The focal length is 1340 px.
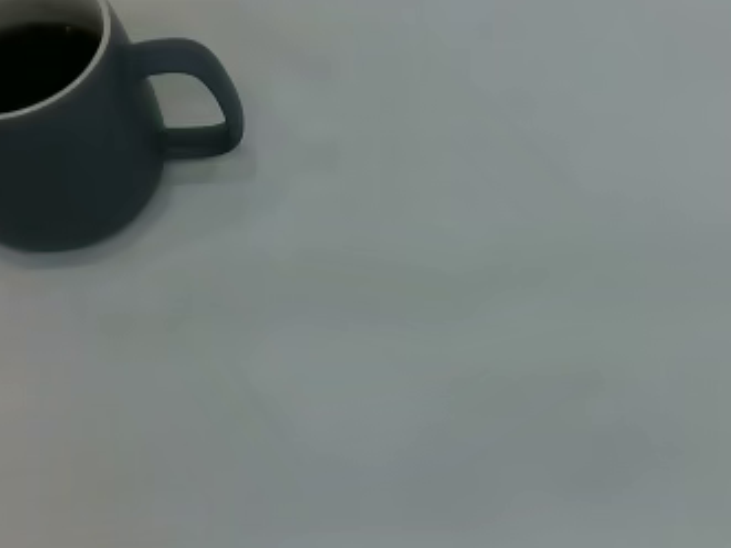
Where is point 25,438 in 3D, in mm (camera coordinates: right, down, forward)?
(-116, 56, 464)

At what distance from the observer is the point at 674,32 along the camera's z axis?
0.555 meters

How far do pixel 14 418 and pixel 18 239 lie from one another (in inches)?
2.71

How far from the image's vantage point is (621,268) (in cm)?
49.6

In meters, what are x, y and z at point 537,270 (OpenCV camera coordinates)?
(0.064, -0.001, 0.496)

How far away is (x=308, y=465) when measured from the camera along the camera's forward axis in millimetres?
457

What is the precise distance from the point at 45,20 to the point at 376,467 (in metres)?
0.212

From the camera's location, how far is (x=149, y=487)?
0.454m

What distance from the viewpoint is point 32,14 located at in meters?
0.517

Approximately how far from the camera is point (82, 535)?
0.446 meters

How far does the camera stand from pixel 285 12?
0.563 m

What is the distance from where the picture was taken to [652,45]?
55.2 centimetres

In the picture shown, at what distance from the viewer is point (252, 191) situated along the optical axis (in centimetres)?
51.7

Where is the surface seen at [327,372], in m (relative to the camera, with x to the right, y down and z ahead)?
(-0.013, 0.035, 0.475)

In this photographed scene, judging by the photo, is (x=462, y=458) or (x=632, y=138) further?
(x=632, y=138)

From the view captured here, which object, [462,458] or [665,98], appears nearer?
[462,458]

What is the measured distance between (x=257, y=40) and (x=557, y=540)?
24.1 cm

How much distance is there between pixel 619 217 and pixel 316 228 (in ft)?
0.377

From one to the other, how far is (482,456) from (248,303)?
0.103 metres

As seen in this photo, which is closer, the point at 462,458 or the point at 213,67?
the point at 462,458

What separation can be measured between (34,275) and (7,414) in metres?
0.056
